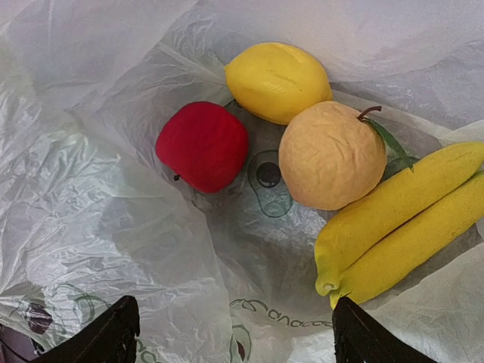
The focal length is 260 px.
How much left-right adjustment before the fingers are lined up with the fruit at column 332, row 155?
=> 5.6 centimeters to the right.
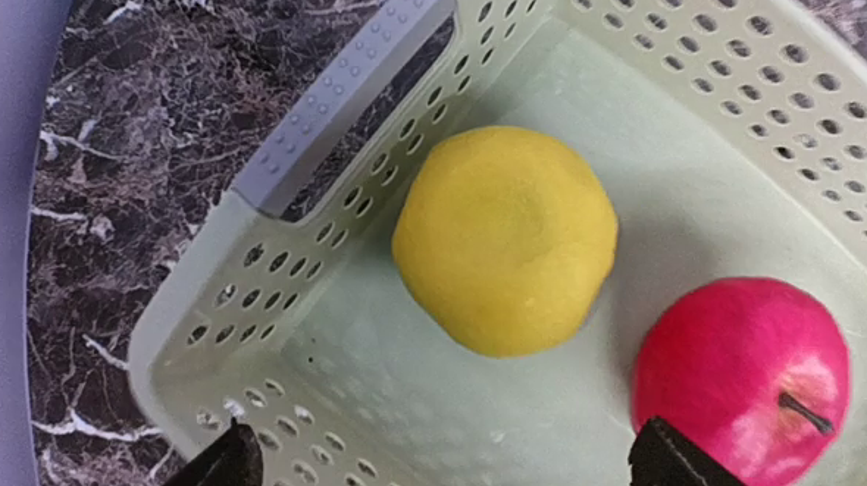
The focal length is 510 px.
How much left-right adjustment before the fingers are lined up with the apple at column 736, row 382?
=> 8.2 centimeters to the right.
